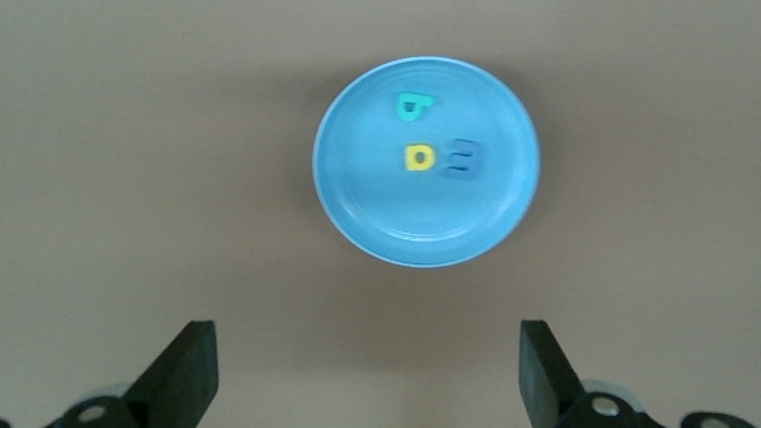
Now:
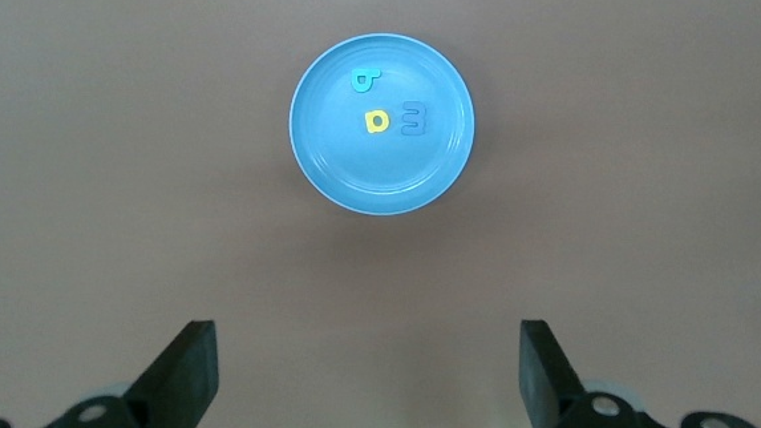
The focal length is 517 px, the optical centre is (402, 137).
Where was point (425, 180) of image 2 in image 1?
[465, 233]
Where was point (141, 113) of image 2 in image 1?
[136, 107]
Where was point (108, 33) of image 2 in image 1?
[105, 5]
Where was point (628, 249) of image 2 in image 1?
[681, 337]
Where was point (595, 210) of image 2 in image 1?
[653, 291]
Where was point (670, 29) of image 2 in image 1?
out of view
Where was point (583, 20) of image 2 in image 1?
[688, 73]
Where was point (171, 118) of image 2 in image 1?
[172, 118]
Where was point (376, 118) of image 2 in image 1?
[419, 154]
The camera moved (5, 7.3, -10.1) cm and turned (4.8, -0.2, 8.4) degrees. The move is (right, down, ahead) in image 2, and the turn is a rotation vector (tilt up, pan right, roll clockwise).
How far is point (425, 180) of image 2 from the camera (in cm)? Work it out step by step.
Same point in image 1: (465, 233)
Lens distortion: small
Corrected for the turn = (465, 233) rotated by (-4.8, 0.2, -8.4) degrees = (485, 268)
Shift in y = 268 - 180 = 88 px
Pixels from centre = 268 - 137 = 131 px
Depth = (focal length × move down - pixels from centre × move ahead) / shift = (517 × 7.3 - 131 × (-10.1)) / 88 = (3774.1 - (-1323.1)) / 88 = 5097.2 / 88 = 57.9 cm
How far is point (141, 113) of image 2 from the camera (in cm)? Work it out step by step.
Same point in image 1: (136, 107)
Lens distortion: small
Corrected for the turn = (136, 107) rotated by (-4.8, 0.2, -8.4) degrees = (139, 189)
Shift in y = 189 - 113 = 76 px
Pixels from centre = 189 - 137 = 52 px
Depth = (focal length × move down - pixels from centre × move ahead) / shift = (517 × 7.3 - 52 × (-10.1)) / 76 = (3774.1 - (-525.2)) / 76 = 4299.3 / 76 = 56.6 cm
